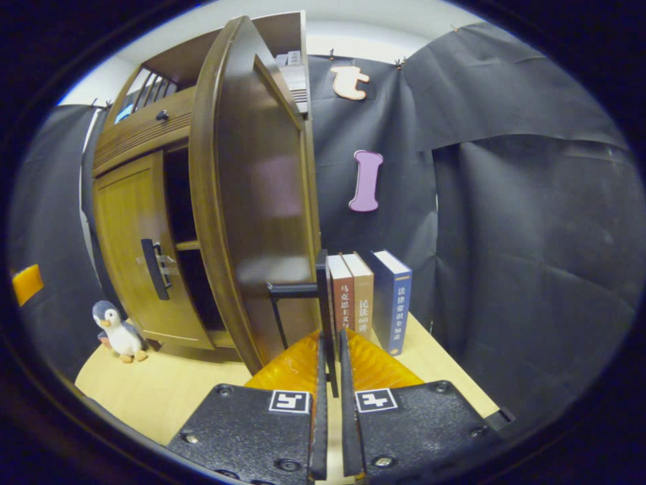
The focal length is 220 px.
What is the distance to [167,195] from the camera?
242 millimetres

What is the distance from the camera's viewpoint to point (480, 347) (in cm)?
46.6

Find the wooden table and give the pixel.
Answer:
(165, 390)

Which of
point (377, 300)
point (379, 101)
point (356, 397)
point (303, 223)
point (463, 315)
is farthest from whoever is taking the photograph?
point (379, 101)

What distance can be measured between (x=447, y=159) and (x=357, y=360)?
2.621 ft

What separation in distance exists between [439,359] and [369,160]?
0.759 metres

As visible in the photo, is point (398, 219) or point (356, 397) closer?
point (356, 397)

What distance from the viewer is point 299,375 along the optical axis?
0.081 meters

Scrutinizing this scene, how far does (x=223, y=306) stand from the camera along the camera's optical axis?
0.312ft

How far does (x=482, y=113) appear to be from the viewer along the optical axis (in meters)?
0.370

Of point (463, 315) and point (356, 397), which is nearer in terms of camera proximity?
point (356, 397)

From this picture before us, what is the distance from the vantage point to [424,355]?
0.364m

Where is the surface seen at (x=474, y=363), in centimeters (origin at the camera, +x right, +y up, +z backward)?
(49.7, -44.9, -47.8)

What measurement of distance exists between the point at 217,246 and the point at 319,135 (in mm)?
802

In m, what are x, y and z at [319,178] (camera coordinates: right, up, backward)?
(-0.014, 0.268, -0.776)

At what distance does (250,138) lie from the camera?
0.112 meters

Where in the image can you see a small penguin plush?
[117,331]

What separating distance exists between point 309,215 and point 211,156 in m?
0.208

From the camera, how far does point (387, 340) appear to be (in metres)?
0.363
